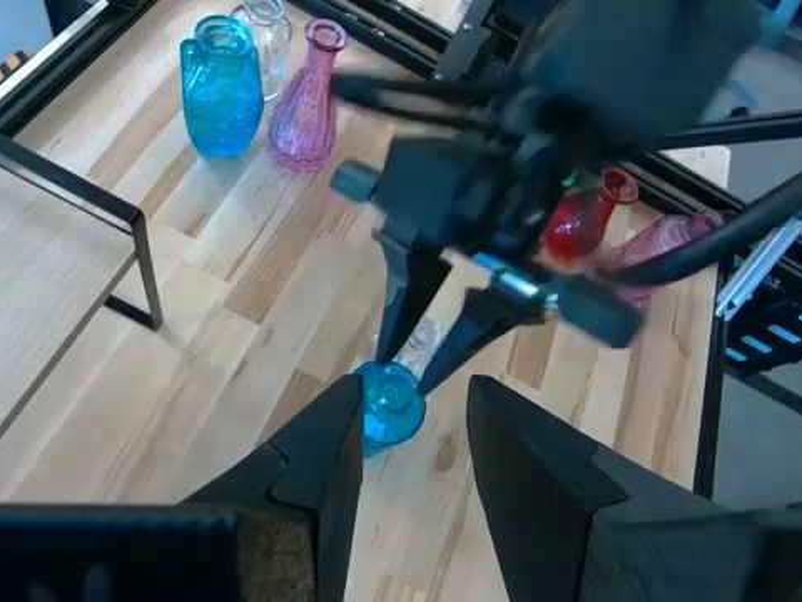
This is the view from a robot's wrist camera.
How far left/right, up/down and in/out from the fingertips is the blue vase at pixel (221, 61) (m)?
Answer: Left by 0.137 metres, up by 0.093 metres, forward by 0.387 metres.
